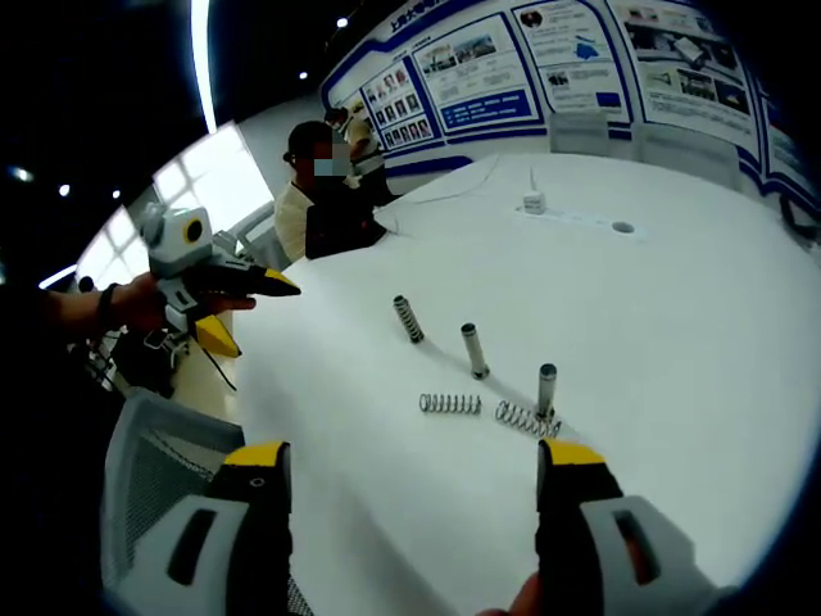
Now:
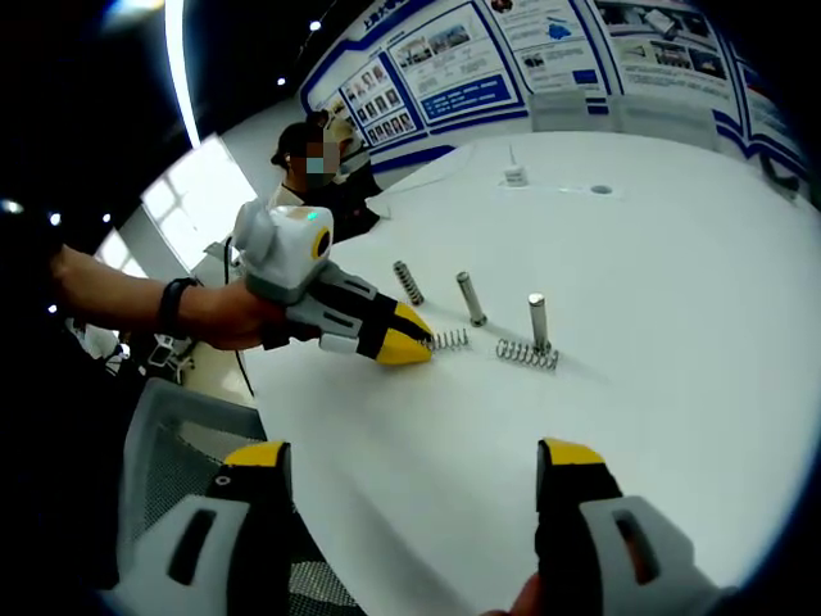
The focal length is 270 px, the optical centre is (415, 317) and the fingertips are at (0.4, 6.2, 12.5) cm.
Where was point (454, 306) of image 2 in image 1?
[455, 350]
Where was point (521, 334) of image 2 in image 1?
[523, 393]
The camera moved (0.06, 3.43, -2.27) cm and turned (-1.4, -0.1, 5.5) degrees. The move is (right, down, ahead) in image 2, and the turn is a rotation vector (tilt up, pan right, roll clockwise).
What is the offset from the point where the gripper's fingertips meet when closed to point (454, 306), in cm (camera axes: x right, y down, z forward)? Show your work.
In image 1: (455, 350)
Lens distortion: small
Without the rotation = (455, 350) rotated by (1.4, 0.1, -5.5) degrees = (458, 339)
Disparity in y = 339 − 306 = 33 px
Pixels from centre = 339 − 317 = 22 px
Depth = (focal length × move down − pixels from centre × move ahead) / disparity = (270 × 3.43 − 22 × (-2.27)) / 33 = (926.1 − (-49.94)) / 33 = 976.04 / 33 = 29.6 cm
Right of the camera ≈ 4.4 cm
Down from the camera ≈ -1.3 cm
Offset = (right, down, depth) − fingertips = (4.4, -1.3, 29.6) − (0.4, 6.2, 12.5) = (4.0, -7.5, 17.1) cm
Would the fingertips close on that exact spot? no
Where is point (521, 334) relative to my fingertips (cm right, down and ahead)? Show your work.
In image 1: (523, 393)
Lens distortion: too large to triangulate
Depth ≈ 22.6 cm
Right of the camera ≈ 9.4 cm
Down from the camera ≈ 1.5 cm
Offset = (right, down, depth) − fingertips = (9.4, 1.5, 22.6) − (0.4, 6.2, 12.5) = (9.0, -4.7, 10.1) cm
Would the fingertips close on that exact spot? no
